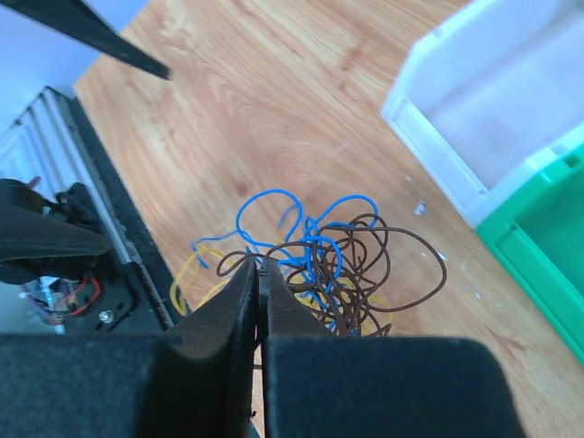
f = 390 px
<question>Which has the larger depth value, point [80, 27] or point [199, 277]? Reply in plain English.</question>
<answer>I'd go with point [199, 277].</answer>
<question>Quick one: point [412, 134] or point [194, 135], which is farther out from the camera? Reply in plain English.</question>
<answer>I'd go with point [194, 135].</answer>
<question>Find the depth of point [16, 309]. Measure in centimeters. Reply in plain English.</question>
<answer>Roughly 49.2 centimeters from the viewpoint.</answer>
<question>Which one is closer up, point [402, 53] or point [445, 233]? Reply in plain English.</question>
<answer>The closer one is point [445, 233].</answer>
<question>How far off is point [412, 134] from point [194, 135] (centimeters)? Reply in plain English.</question>
<answer>About 24.9 centimeters apart.</answer>
